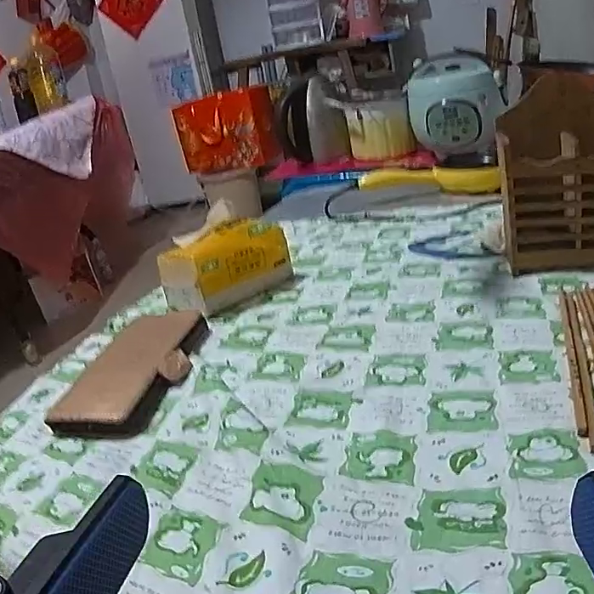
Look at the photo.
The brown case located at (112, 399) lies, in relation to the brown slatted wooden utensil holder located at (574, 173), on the left side of it in the image.
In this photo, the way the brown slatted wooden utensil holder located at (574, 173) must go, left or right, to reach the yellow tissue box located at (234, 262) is left.
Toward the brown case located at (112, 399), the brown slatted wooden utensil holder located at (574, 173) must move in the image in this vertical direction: down.
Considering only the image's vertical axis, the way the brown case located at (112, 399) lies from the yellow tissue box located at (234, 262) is down.
